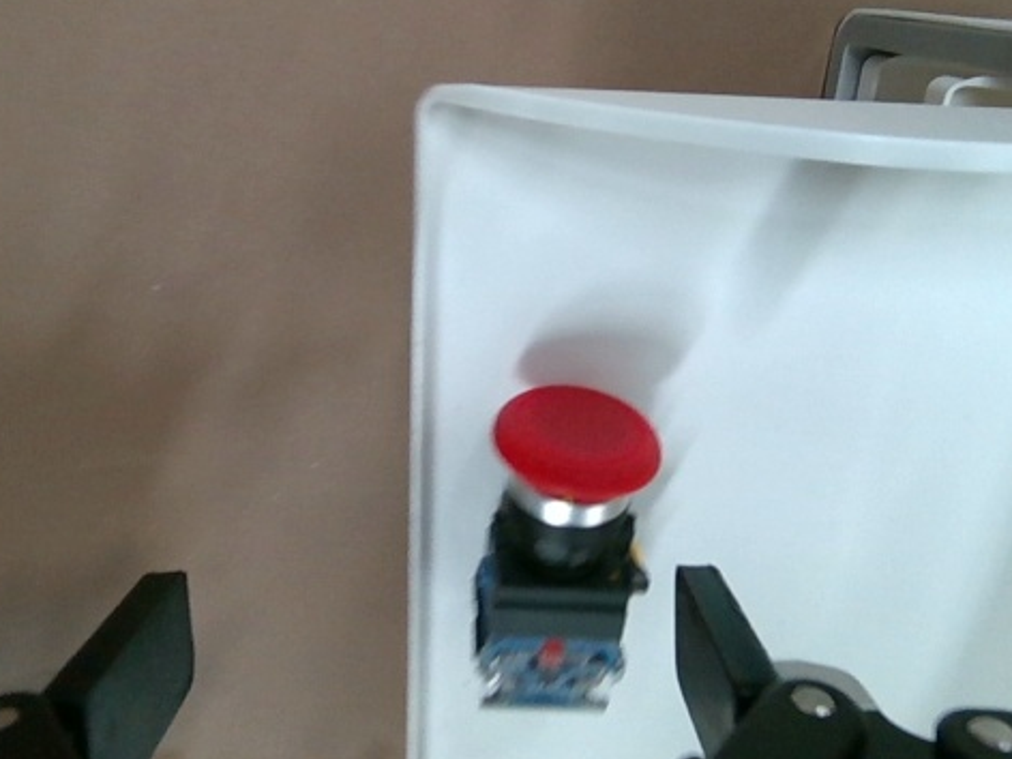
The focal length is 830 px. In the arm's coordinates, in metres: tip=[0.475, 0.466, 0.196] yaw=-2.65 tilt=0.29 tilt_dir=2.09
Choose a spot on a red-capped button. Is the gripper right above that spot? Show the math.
Red-capped button: pixel (575, 440)
Where the gripper would land: (438, 481)
Gap right in the image: about 0.030 m
Gap up in the image: about 0.018 m
Image right, in the arm's axes = (cos(yaw), sin(yaw)) = (cos(-2.65), sin(-2.65)) = (-0.882, -0.472)
Image up, in the arm's axes = (-sin(yaw), cos(yaw)) = (0.472, -0.882)
Move = gap right * image right + gap up * image up = 0.030 * (-0.882, -0.472) + 0.018 * (0.472, -0.882) = (-0.018, -0.030) m
Target = tip + move = (0.475, 0.466) + (-0.018, -0.030) = (0.457, 0.436) m
Distance to move = sqrt((-0.018)^2 + (-0.030)^2) = 0.035 m
Lined up (within 0.02 m)? 0.035 >= 0.02, so no
